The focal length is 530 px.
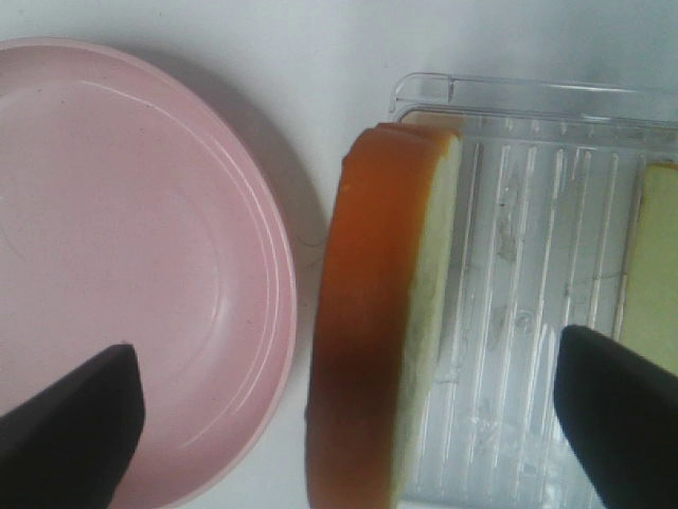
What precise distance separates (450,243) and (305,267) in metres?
0.068

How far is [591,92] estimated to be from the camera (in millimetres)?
215

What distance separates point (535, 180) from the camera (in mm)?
235

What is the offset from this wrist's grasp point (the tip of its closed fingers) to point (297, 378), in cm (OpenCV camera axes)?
(-2.0, 3.7, 13.6)

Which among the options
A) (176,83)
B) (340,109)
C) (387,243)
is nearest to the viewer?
(387,243)

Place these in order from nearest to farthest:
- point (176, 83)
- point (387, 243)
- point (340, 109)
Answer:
1. point (387, 243)
2. point (176, 83)
3. point (340, 109)

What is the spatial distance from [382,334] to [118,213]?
0.188 m

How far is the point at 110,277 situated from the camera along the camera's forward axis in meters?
0.252

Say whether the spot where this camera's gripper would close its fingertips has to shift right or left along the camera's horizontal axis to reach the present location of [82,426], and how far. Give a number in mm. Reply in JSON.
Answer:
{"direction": "left", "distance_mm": 46}

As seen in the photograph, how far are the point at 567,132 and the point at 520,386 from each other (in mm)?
115

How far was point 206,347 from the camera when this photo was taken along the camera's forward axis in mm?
250

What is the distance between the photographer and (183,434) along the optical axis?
254mm

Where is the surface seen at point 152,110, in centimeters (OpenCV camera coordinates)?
(-8.5, -5.7, 24.2)

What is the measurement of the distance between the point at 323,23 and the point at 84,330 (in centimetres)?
18.4

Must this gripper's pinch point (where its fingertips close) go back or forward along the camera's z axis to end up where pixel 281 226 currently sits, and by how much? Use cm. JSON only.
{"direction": "forward", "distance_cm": 10.6}

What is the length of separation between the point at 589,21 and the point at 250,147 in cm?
15.7

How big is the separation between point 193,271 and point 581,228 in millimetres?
176

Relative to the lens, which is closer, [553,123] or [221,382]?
[553,123]

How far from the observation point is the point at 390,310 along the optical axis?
0.100 m

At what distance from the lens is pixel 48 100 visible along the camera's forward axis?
24.7 cm

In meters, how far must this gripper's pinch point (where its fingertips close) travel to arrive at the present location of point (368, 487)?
0.024

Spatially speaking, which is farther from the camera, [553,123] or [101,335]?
[101,335]

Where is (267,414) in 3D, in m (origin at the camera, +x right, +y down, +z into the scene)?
(-0.031, 0.077, 0.231)

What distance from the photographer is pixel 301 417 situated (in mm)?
259

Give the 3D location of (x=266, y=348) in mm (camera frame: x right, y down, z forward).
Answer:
(-33, 51, 241)

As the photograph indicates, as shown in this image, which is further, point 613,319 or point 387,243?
point 613,319

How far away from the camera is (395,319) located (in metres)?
0.100
